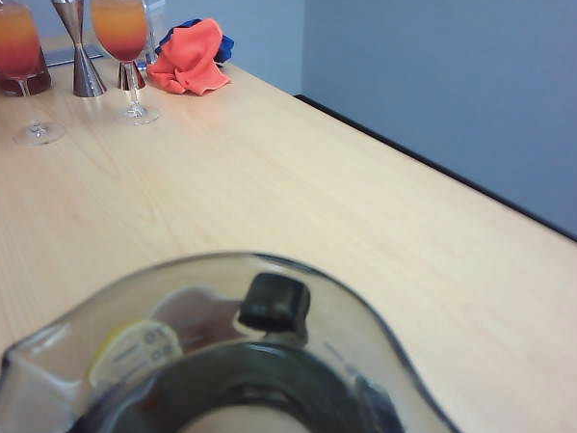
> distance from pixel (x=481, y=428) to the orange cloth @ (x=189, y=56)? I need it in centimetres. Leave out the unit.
77.5
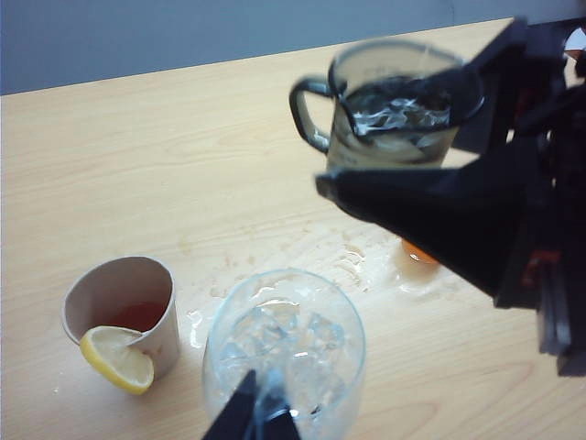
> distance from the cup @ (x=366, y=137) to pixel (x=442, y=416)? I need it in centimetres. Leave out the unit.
28.3
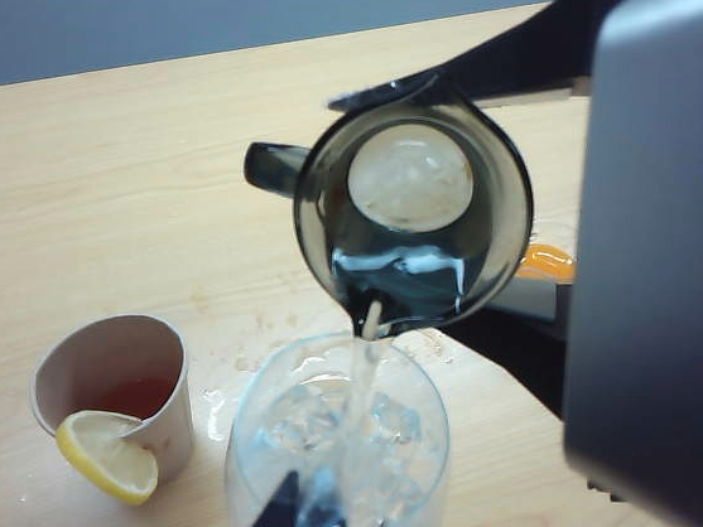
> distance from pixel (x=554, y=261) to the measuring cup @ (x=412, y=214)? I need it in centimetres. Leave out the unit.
29.6
